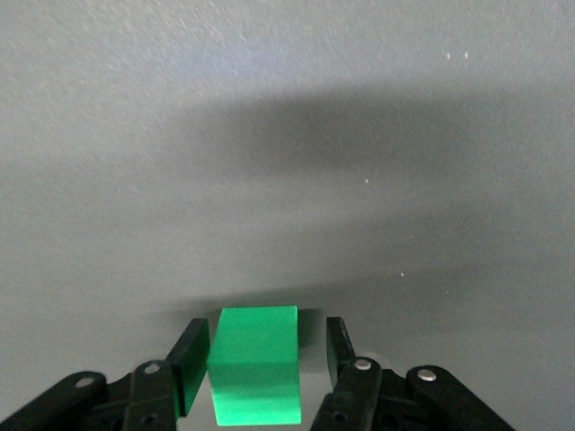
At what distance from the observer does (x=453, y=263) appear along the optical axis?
15.0cm

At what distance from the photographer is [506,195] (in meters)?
0.140

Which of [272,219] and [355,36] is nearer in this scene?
[355,36]

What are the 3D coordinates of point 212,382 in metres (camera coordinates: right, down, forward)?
(-0.029, 0.062, 0.131)

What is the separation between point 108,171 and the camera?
13.8 cm

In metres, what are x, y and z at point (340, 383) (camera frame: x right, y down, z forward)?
(0.015, 0.049, 0.103)

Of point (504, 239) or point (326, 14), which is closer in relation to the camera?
point (326, 14)

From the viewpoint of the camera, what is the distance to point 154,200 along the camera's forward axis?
0.142 meters

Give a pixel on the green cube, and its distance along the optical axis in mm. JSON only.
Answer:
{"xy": [256, 364], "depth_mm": 127}

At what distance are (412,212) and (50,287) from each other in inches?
6.44

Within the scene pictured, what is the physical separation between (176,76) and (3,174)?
0.083 meters

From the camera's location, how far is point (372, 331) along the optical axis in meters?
0.163

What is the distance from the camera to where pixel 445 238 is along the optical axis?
0.146m

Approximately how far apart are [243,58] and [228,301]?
0.101 meters

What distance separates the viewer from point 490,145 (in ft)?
0.436

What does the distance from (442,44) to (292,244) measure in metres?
0.093

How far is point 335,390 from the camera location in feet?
0.320

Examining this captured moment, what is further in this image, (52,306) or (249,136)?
(52,306)
